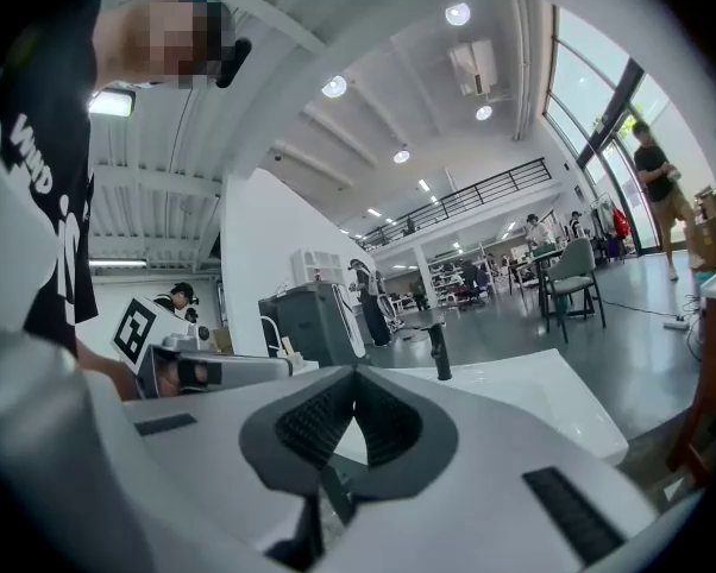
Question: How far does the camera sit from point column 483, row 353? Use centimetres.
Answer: 166.1

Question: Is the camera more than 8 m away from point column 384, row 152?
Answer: no

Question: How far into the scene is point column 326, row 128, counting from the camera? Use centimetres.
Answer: 404.4

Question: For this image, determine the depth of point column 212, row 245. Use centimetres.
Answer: 279.4

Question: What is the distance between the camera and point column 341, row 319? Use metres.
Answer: 1.660

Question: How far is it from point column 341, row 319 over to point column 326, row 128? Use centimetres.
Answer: 539.6

